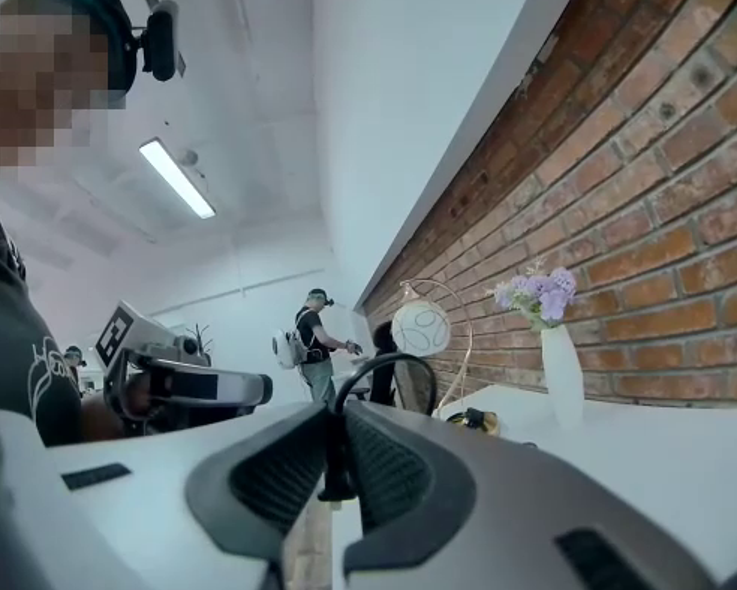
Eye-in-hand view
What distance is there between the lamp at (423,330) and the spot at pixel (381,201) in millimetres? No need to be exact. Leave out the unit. 780
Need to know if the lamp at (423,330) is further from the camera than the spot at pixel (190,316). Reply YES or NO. NO
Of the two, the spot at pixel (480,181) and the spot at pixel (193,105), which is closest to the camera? spot at pixel (480,181)
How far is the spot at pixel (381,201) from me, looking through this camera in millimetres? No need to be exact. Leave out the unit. 1047
